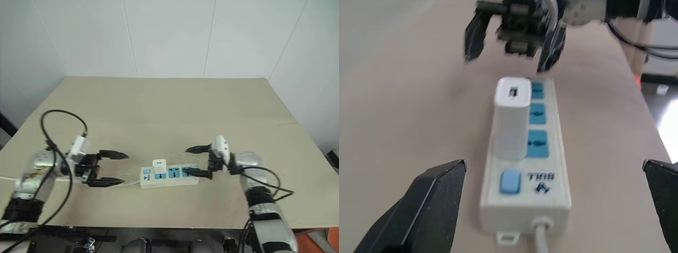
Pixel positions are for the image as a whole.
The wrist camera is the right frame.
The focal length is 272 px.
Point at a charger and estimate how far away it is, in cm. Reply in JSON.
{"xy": [511, 115], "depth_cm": 17.3}
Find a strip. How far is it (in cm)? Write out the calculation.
Location: (525, 173)
Endpoints: (482, 186), (571, 199)
Size in the image = sqrt((571 - 482)**2 + (199 - 186)**2) = 90 px
True size ~ 6.0 cm
Distance from the camera = focal length * true size / size in the image = 272 * 6.0 / 90 = 18.1 cm
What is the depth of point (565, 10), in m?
0.311
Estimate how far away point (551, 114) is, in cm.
24.1
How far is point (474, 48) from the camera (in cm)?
28.7
